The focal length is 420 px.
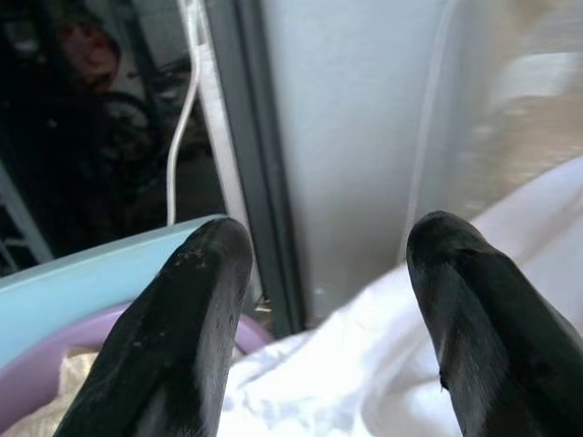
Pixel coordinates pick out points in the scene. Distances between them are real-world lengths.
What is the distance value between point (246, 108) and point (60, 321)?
1.443 feet

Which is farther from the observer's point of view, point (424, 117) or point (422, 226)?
point (424, 117)

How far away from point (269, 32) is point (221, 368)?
0.69 m

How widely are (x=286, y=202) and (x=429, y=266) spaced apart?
0.76m

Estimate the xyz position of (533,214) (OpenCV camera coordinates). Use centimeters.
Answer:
(9.8, -0.1, 16.3)

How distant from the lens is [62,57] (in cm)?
126.1

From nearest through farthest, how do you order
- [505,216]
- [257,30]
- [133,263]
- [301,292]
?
[505,216]
[133,263]
[257,30]
[301,292]

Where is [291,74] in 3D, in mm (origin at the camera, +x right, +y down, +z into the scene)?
(1, -249, 713)

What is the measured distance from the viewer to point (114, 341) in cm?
6.3

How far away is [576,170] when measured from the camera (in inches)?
6.12

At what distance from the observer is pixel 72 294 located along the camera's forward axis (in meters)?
0.42

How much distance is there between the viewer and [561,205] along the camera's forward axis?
15.5cm

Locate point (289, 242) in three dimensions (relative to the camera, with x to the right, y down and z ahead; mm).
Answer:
(-3, 50, 880)

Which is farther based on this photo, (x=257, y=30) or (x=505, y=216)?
(x=257, y=30)

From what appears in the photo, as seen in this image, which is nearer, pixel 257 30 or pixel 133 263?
pixel 133 263

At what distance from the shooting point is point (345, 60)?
2.216 ft

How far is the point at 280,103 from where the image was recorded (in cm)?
74.9

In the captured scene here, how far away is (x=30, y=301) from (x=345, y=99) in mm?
544

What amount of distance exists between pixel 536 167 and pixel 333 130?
23.65 inches

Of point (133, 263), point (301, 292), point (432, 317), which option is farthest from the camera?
point (301, 292)

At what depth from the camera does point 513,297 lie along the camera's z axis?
0.06 m

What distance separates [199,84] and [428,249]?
70.8cm

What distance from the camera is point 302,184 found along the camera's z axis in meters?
0.83
